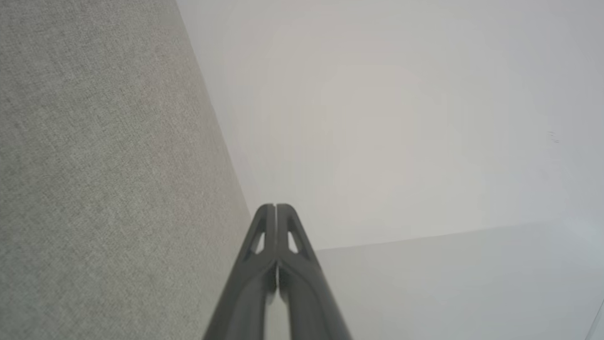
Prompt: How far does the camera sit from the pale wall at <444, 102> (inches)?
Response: Roughly 23.3 inches.

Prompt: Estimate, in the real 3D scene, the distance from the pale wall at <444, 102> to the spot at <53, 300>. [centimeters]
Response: Roughly 62.4 centimeters.

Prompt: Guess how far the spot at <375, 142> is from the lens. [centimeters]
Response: Roughly 66.4 centimeters.

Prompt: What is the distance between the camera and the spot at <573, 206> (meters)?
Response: Roughly 0.675 meters.

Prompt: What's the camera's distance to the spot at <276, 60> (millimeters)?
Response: Roughly 590 millimeters.

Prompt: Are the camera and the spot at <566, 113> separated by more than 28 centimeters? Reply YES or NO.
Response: YES.

